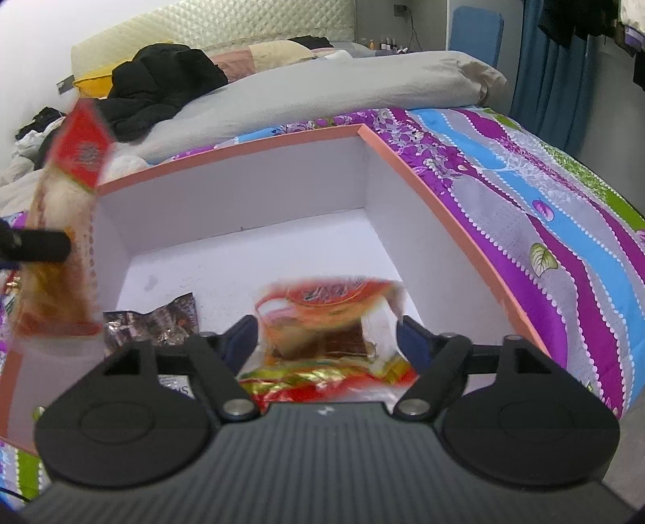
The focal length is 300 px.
Could you estimate how far the dark wrapper seen at (153, 322) is from the camera?
=> Approx. 262 mm
Say how much deeper the bedspread seen at (544, 209) sits than the orange packet seen at (326, 318).
=> Approx. 231 mm
Who's closer to the camera, the spot at pixel (539, 366) or the spot at pixel (331, 268)?
=> The spot at pixel (539, 366)
